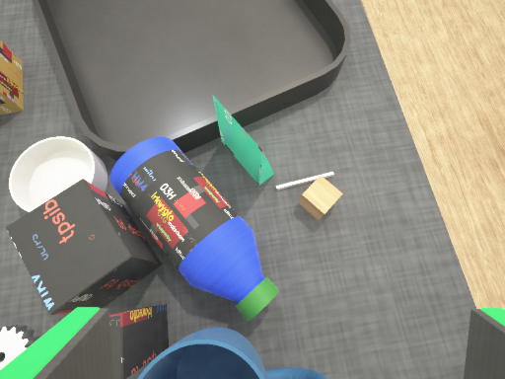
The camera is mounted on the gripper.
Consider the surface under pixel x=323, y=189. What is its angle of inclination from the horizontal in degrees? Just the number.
0
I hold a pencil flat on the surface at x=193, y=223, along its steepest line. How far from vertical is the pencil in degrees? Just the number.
90
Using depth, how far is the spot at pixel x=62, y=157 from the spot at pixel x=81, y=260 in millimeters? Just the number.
135
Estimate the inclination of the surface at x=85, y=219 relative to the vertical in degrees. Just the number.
90
